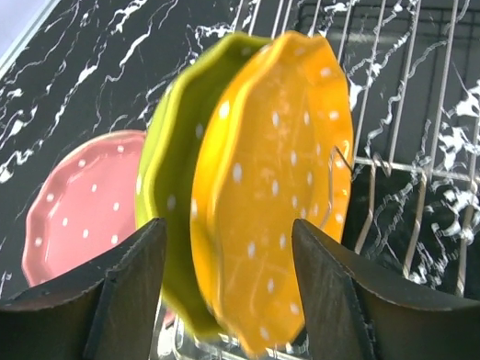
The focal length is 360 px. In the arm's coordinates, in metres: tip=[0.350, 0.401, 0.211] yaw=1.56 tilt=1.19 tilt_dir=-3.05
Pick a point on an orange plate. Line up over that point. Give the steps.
Orange plate: at (240, 237)
Going straight down, the gripper lands at: (243, 237)
Error right in the picture ≈ -0.002 m
Error up in the picture ≈ 0.000 m
Picture right, in the arm's axes = (cos(yaw), sin(yaw)) = (cos(1.56), sin(1.56)) = (0.011, 1.000)
Picture up, in the arm's axes = (-sin(yaw), cos(yaw)) = (-1.000, 0.011)
Move = error right × picture right + error up × picture up = -0.002 × (0.011, 1.000) + 0.000 × (-1.000, 0.011) = (0.000, -0.002) m
Goal = tip + move = (0.350, 0.401) + (0.000, -0.002) = (0.350, 0.399) m
Distance to move = √(0.000² + (-0.002)²) = 0.002 m
Already lined up (within 0.02 m)? 0.002 < 0.02, so yes
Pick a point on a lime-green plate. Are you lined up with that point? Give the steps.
Lime-green plate: at (183, 113)
Going straight down, the gripper lands at: (243, 237)
Error right in the picture ≈ -0.021 m
Error up in the picture ≈ 0.054 m
Picture right, in the arm's axes = (cos(yaw), sin(yaw)) = (cos(1.56), sin(1.56)) = (0.011, 1.000)
Picture up, in the arm's axes = (-sin(yaw), cos(yaw)) = (-1.000, 0.011)
Move = error right × picture right + error up × picture up = -0.021 × (0.011, 1.000) + 0.054 × (-1.000, 0.011) = (-0.054, -0.020) m
Goal = tip + move = (0.350, 0.401) + (-0.054, -0.020) = (0.296, 0.381) m
Distance to move = √((-0.054)² + (-0.020)²) = 0.058 m
Lined up (within 0.02 m)? 0.058 ≥ 0.02, so no
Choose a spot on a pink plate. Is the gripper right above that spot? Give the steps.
Pink plate: at (83, 209)
Going straight down, the gripper lands at: (243, 237)
Error right in the picture ≈ -0.201 m
Error up in the picture ≈ 0.056 m
Picture right, in the arm's axes = (cos(yaw), sin(yaw)) = (cos(1.56), sin(1.56)) = (0.011, 1.000)
Picture up, in the arm's axes = (-sin(yaw), cos(yaw)) = (-1.000, 0.011)
Move = error right × picture right + error up × picture up = -0.201 × (0.011, 1.000) + 0.056 × (-1.000, 0.011) = (-0.058, -0.200) m
Goal = tip + move = (0.350, 0.401) + (-0.058, -0.200) = (0.292, 0.201) m
Distance to move = √((-0.058)² + (-0.200)²) = 0.208 m
Lined up (within 0.02 m)? 0.208 ≥ 0.02, so no
